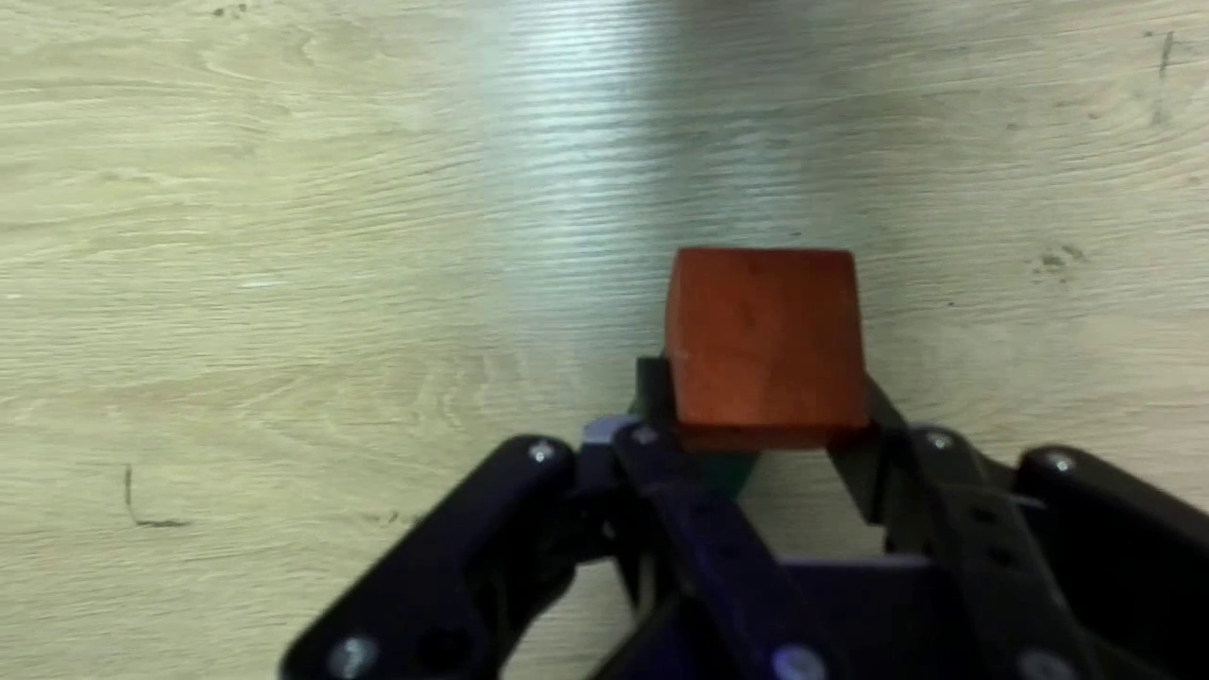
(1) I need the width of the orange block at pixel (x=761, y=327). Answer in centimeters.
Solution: 4.1cm
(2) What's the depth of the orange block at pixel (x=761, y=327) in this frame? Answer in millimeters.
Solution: The camera is 147mm from the orange block at pixel (x=761, y=327).
